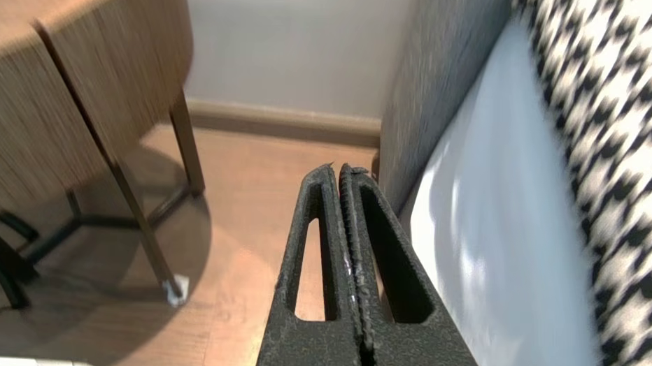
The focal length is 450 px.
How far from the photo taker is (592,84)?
26.5 cm

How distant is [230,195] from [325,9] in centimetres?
40.7

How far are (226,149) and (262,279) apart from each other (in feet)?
1.045

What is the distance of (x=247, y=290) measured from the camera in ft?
2.623

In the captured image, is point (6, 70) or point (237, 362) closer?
point (6, 70)

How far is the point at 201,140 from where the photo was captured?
3.239ft

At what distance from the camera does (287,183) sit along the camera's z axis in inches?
37.08

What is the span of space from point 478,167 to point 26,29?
0.367m

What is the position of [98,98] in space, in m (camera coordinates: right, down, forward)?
(-0.186, -0.069, 0.356)

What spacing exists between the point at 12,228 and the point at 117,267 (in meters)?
0.216

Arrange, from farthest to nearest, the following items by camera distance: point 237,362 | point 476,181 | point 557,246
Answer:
point 237,362 > point 476,181 > point 557,246

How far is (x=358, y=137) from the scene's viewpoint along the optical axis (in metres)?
0.958

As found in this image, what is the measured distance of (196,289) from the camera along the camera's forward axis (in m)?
0.788

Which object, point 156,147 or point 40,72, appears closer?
point 40,72

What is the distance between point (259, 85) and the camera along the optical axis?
864mm

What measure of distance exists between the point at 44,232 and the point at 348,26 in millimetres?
672

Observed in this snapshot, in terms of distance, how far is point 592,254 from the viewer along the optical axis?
0.839 feet

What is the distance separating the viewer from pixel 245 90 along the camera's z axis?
2.882 ft

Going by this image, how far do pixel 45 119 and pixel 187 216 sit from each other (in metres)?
0.555

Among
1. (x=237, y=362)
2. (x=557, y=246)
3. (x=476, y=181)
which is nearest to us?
(x=557, y=246)

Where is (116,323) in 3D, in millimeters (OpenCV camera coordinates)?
(-360, 242, 737)

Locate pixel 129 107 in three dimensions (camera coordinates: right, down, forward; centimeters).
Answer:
(-17.4, -6.7, 38.8)

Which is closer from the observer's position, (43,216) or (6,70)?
(6,70)
